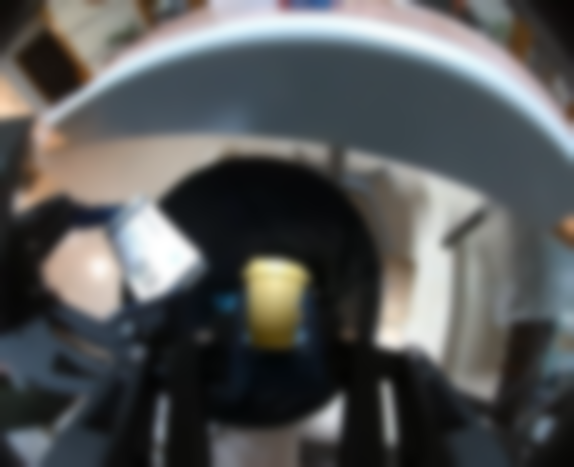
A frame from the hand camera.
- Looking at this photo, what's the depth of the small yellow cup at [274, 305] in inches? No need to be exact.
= 4
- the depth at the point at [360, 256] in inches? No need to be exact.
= 6
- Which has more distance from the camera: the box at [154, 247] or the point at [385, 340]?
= point at [385, 340]
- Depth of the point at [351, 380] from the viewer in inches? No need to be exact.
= 2
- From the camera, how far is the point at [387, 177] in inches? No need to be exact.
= 33
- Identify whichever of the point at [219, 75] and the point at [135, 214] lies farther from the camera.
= point at [135, 214]
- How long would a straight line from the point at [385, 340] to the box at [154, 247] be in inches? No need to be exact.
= 15
